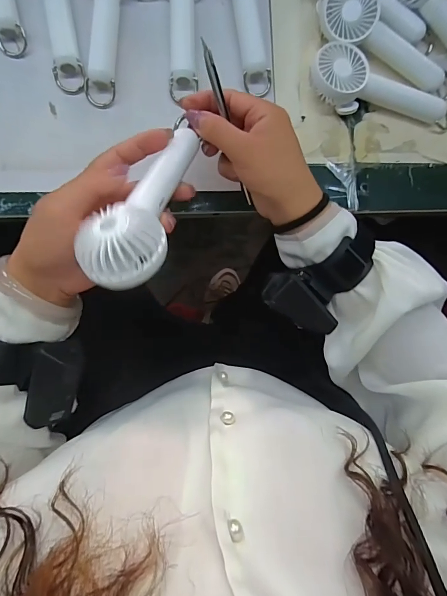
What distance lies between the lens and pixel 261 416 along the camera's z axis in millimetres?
263

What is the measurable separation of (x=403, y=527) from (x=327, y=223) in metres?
0.198

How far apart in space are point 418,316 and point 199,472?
0.217 meters

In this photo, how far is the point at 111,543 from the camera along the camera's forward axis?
0.182m

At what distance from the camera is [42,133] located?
349 mm

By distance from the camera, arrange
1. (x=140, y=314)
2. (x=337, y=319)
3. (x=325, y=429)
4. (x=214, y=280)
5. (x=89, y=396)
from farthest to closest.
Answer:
(x=214, y=280)
(x=140, y=314)
(x=89, y=396)
(x=337, y=319)
(x=325, y=429)

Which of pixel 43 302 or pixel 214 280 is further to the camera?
pixel 214 280

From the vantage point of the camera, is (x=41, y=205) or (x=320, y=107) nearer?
(x=41, y=205)

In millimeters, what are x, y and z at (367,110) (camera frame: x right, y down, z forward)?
(156, -204, 377)

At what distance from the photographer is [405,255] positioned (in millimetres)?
298

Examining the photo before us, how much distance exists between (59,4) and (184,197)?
0.245m

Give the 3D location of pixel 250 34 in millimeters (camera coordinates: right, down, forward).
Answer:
(28, -268, 350)

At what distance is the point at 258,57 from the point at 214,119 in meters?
0.136

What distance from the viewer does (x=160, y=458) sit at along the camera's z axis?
0.233 m

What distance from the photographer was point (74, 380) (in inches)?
10.73

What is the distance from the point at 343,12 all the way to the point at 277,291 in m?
0.295

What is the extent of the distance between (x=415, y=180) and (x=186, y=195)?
0.260 m

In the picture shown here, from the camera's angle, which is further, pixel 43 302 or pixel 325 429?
pixel 43 302

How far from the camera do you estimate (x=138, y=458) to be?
228 mm

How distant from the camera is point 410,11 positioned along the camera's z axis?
0.356 m

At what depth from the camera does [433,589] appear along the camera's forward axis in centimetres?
17.2

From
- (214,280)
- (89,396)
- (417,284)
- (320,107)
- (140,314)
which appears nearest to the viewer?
(417,284)

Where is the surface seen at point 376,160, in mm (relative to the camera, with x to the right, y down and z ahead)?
(164, -148, 375)
